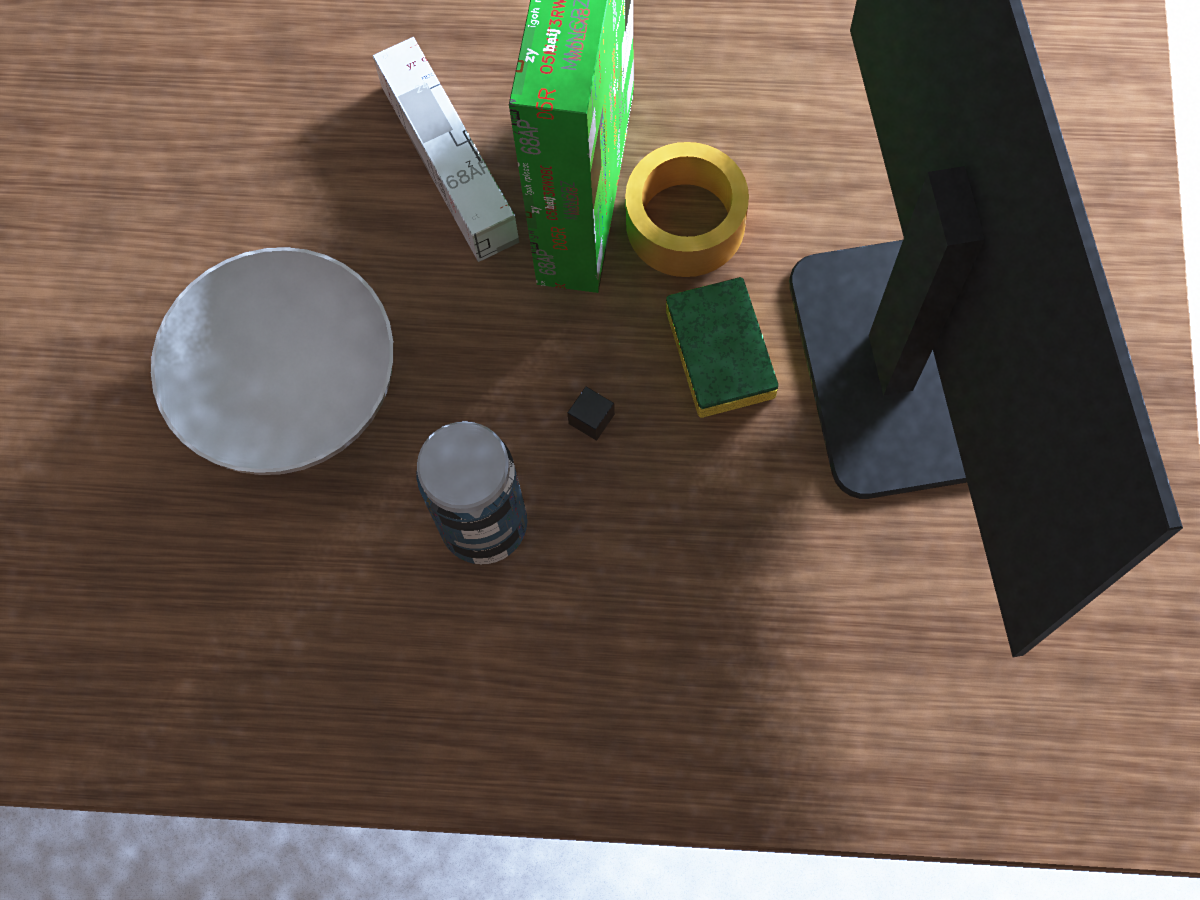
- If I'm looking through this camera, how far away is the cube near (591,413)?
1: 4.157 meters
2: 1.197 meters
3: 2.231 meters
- 2
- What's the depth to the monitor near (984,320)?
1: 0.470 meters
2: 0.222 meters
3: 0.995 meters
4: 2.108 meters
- 3
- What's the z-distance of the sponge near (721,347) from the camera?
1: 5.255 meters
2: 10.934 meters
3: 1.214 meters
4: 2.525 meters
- 3
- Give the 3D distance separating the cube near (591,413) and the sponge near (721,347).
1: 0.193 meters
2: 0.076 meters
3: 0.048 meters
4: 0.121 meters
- 4
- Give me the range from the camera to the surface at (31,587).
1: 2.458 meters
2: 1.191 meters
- 2
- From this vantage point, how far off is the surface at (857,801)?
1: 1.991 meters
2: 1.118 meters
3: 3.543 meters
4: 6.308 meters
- 2
